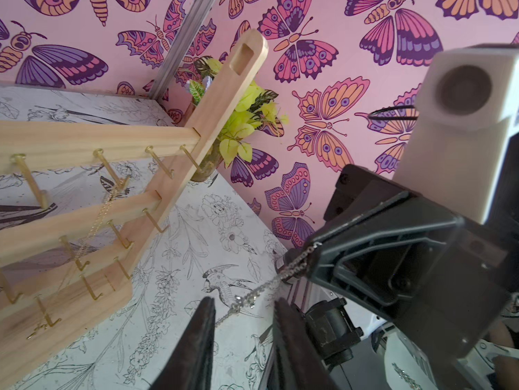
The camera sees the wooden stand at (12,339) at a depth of 9 inches.
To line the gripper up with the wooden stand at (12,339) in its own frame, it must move 6 inches down.
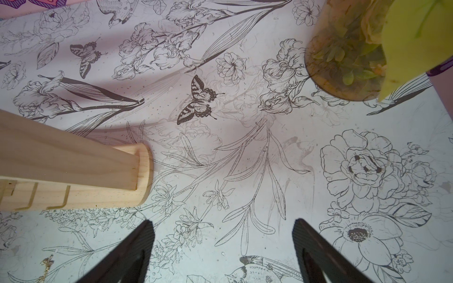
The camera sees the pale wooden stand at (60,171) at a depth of 5 inches.
